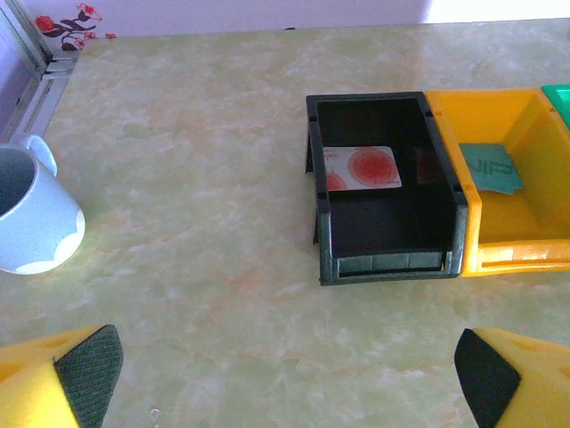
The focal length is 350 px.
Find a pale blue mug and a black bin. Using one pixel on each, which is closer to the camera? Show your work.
Pale blue mug: at (42, 220), depth ≈ 29.2 cm
Black bin: at (403, 232), depth ≈ 34.8 cm
Depths: 29.2 < 34.8
Closer: pale blue mug
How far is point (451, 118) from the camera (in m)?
0.372
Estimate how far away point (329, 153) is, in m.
0.391
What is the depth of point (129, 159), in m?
0.413
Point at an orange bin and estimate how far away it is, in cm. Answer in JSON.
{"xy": [517, 231], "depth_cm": 34.8}
